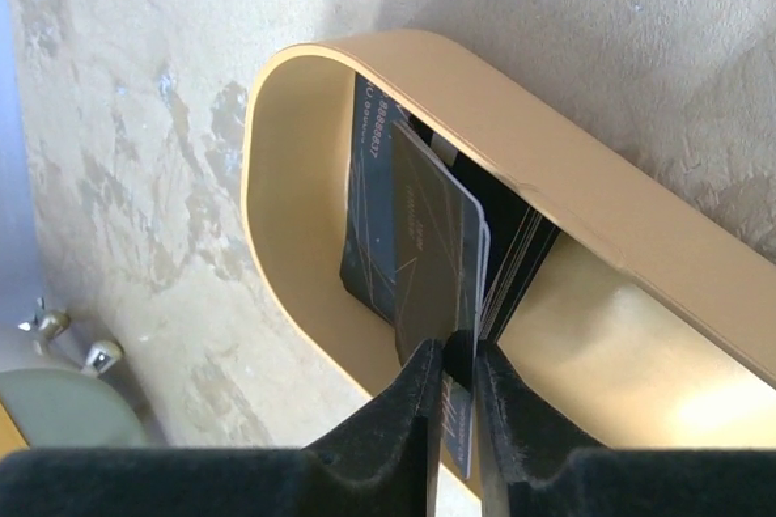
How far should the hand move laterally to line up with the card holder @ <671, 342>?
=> 5.8cm to the right
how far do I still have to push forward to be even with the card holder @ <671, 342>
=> 0.5cm
